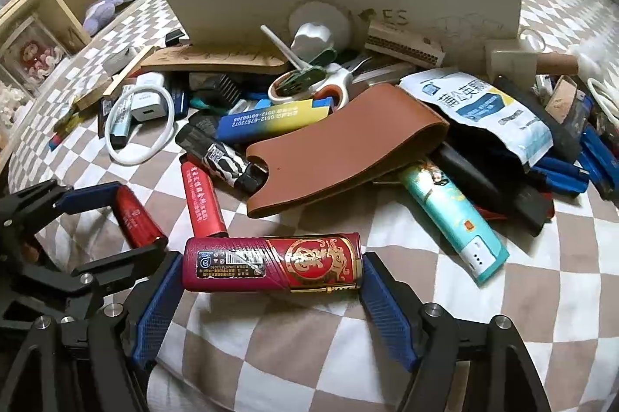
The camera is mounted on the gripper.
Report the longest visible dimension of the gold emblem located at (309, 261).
25 millimeters.

